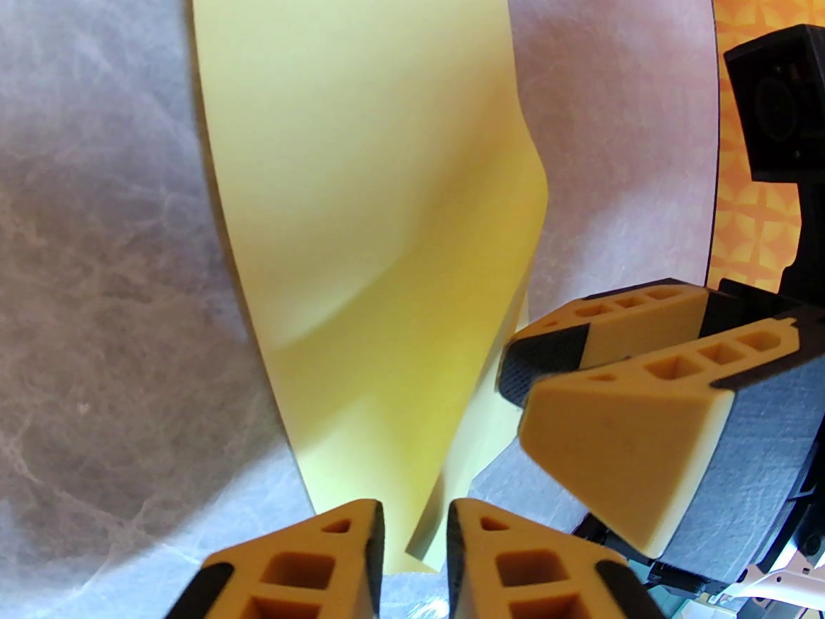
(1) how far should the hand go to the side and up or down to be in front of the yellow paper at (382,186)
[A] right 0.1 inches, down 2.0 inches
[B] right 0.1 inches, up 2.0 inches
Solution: [B]
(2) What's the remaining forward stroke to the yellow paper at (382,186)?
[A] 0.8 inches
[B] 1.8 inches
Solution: [B]
